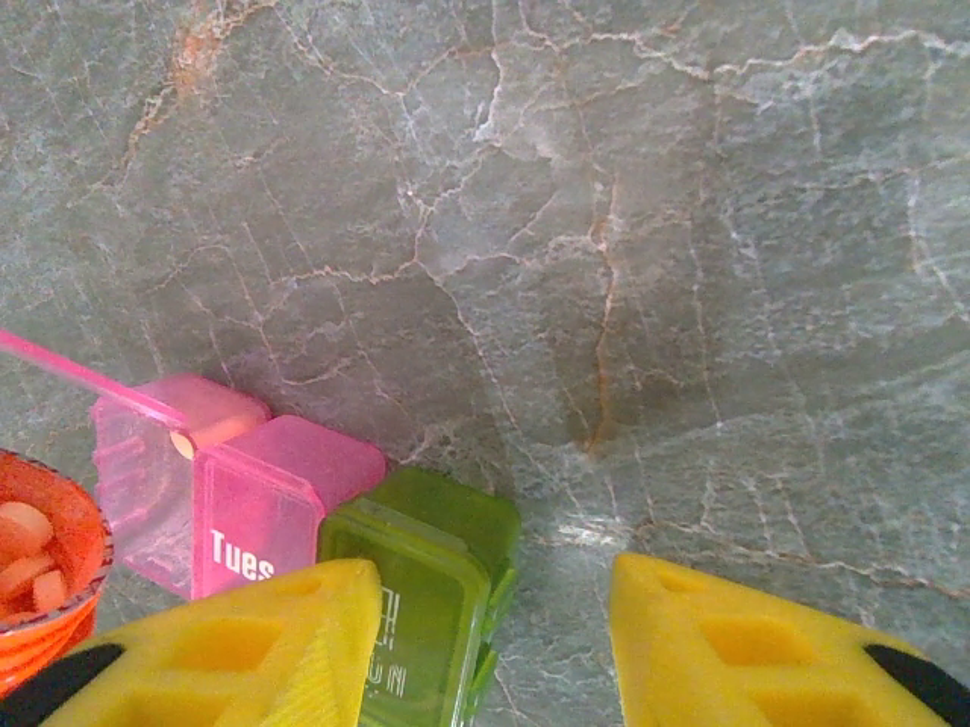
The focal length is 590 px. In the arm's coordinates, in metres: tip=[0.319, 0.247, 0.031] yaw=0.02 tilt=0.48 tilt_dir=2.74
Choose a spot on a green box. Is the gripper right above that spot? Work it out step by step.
Green box: at (417, 568)
Where the gripper would land: (493, 581)
Offset right in the picture ≈ -0.008 m
Offset up in the picture ≈ 0.005 m
Picture right, in the arm's axes = (cos(yaw), sin(yaw)) = (cos(0.02), sin(0.02)) = (1.000, 0.020)
Picture up, in the arm's axes = (-sin(yaw), cos(yaw)) = (-0.020, 1.000)
Move = offset right × picture right + offset up × picture up = -0.008 × (1.000, 0.020) + 0.005 × (-0.020, 1.000) = (-0.008, 0.005) m
Goal = tip + move = (0.319, 0.247) + (-0.008, 0.005) = (0.311, 0.252) m
Length of the move = √((-0.008)² + 0.005²) = 0.009 m
Lined up (within 0.02 m)? 0.009 < 0.02, so yes
